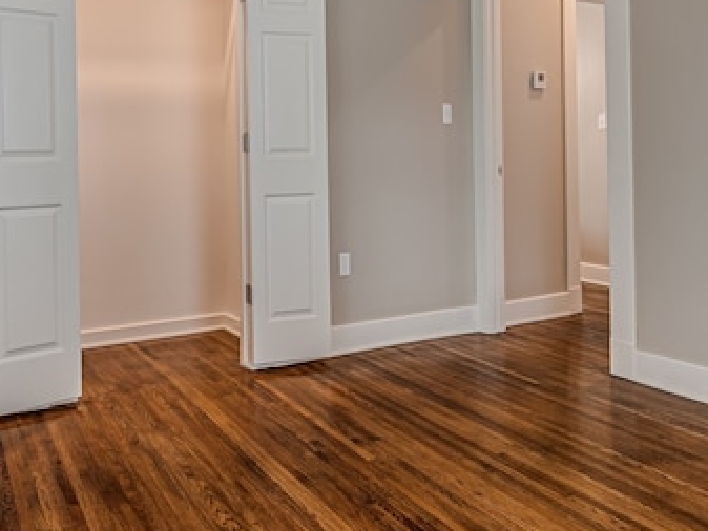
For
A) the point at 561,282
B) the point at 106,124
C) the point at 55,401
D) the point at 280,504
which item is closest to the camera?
the point at 280,504

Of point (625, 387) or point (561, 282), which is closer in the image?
point (625, 387)

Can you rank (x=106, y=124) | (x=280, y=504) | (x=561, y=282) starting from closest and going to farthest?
(x=280, y=504) → (x=106, y=124) → (x=561, y=282)

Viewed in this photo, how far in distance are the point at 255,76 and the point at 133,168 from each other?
3.66 feet

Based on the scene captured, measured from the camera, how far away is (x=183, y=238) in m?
4.14

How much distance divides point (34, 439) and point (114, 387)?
636 mm

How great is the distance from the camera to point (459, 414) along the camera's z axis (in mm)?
2978

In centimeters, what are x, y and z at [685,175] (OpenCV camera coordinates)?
(142, -41, 314)

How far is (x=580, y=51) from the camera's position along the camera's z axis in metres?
5.84

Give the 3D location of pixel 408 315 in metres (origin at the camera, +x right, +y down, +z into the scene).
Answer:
(0.29, 0.27, 4.05)

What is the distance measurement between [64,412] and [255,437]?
0.85m

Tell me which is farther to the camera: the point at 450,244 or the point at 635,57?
the point at 450,244

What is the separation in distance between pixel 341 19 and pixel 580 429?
89.3 inches

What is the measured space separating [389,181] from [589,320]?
5.41ft

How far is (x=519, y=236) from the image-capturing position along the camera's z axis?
4.45 m

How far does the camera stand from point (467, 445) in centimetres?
267

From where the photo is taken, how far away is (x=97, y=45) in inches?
144

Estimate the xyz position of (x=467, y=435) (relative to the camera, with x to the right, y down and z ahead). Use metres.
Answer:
(0.41, 0.62, 2.77)

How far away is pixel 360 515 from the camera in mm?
2137

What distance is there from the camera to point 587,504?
2254 mm

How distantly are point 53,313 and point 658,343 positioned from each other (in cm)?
267

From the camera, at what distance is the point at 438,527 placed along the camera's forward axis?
2.09 metres

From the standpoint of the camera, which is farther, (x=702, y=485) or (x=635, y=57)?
(x=635, y=57)
